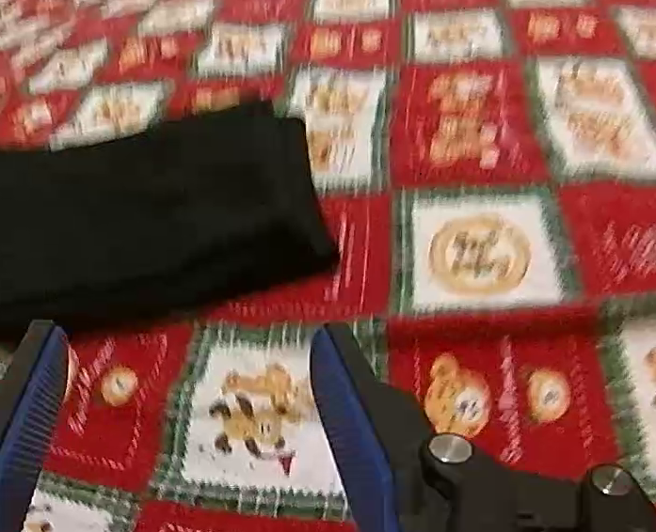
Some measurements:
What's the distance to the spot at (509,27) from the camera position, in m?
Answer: 0.452 meters
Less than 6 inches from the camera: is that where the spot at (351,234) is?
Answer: nope
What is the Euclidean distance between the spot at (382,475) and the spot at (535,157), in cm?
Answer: 29.1 centimeters
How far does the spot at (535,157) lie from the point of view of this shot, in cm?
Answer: 33.4 centimeters
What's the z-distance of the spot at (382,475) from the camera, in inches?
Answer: 3.4 inches
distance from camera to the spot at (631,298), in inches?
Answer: 9.4 inches
